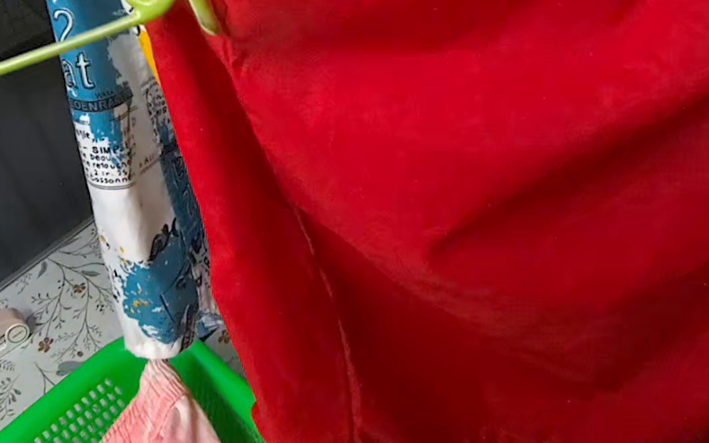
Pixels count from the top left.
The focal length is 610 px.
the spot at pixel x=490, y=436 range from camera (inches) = 17
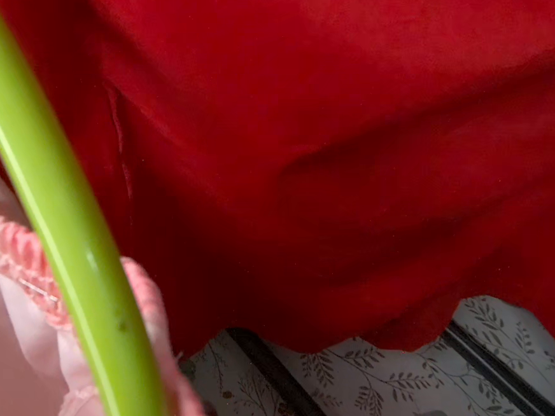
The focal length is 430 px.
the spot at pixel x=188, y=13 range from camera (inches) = 6
